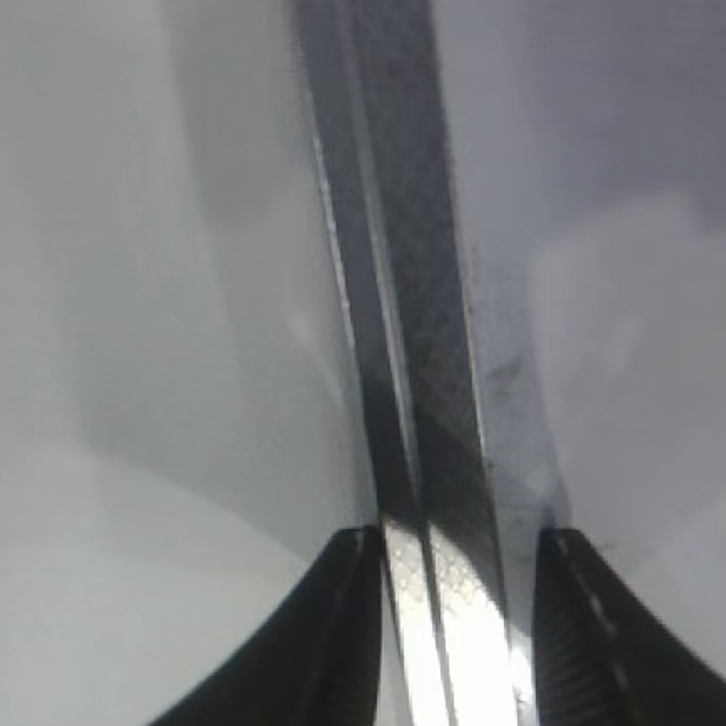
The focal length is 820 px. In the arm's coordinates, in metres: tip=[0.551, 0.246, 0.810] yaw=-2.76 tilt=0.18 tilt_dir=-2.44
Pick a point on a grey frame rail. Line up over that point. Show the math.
Grey frame rail: pixel (438, 501)
Where the gripper would land: (455, 572)
Error right in the image ≈ -0.002 m
Error up in the image ≈ 0.012 m
Image right, in the arm's axes = (cos(yaw), sin(yaw)) = (cos(-2.76), sin(-2.76)) = (-0.928, -0.372)
Image up, in the arm's axes = (-sin(yaw), cos(yaw)) = (0.372, -0.928)
Move = error right × image right + error up × image up = -0.002 × (-0.928, -0.372) + 0.012 × (0.372, -0.928) = (0.006, -0.010) m
Goal = tip + move = (0.551, 0.246) + (0.006, -0.010) = (0.557, 0.236) m
Length of the move = √(0.006² + (-0.010)²) = 0.012 m
Lined up before moving (within 0.02 m)? 0.012 < 0.02, so yes
